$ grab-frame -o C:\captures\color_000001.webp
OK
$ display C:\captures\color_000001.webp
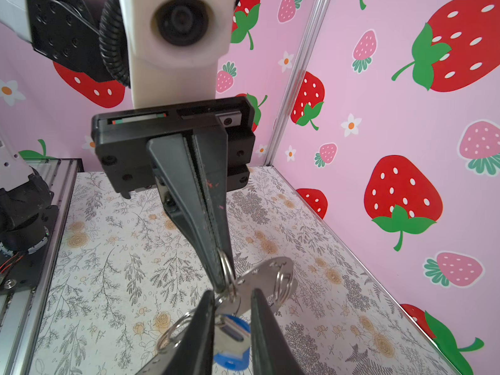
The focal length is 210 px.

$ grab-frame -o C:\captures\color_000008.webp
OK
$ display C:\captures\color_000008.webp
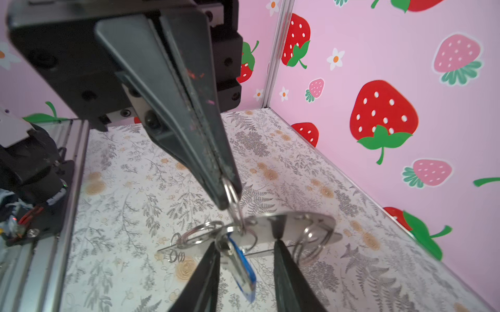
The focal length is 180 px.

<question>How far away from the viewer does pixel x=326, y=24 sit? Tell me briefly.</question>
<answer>591 millimetres, roughly.</answer>
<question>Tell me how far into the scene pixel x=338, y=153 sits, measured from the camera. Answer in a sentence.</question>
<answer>The depth is 637 millimetres.</answer>
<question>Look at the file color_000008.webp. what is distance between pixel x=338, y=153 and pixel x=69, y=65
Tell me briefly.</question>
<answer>Looks like 695 millimetres.</answer>
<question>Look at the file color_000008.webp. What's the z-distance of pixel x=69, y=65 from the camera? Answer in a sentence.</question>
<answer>It's roughly 74 millimetres from the lens.</answer>
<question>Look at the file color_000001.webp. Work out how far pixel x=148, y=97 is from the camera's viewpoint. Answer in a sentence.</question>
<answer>The camera is 125 millimetres from pixel x=148, y=97.</answer>
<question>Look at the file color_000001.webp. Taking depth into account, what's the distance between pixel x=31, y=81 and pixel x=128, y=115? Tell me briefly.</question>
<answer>644 millimetres or so.</answer>
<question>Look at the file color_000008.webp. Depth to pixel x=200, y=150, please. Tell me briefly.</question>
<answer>About 65 millimetres.</answer>
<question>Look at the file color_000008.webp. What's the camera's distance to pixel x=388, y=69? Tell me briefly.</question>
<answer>Roughly 466 millimetres from the viewpoint.</answer>
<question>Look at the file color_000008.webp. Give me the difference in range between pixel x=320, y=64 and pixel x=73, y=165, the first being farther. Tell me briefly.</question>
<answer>Approximately 183 millimetres.</answer>
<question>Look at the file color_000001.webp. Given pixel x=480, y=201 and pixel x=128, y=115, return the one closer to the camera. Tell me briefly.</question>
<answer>Pixel x=128, y=115.</answer>
